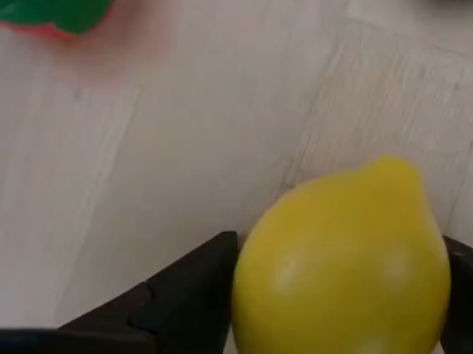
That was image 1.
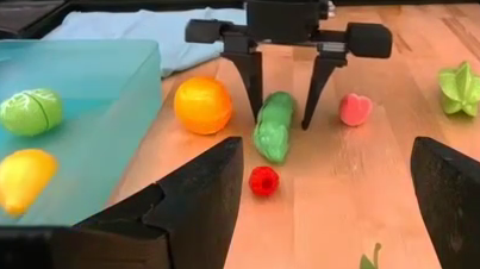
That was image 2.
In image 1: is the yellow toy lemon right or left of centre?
right
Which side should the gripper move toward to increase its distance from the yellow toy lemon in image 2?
right
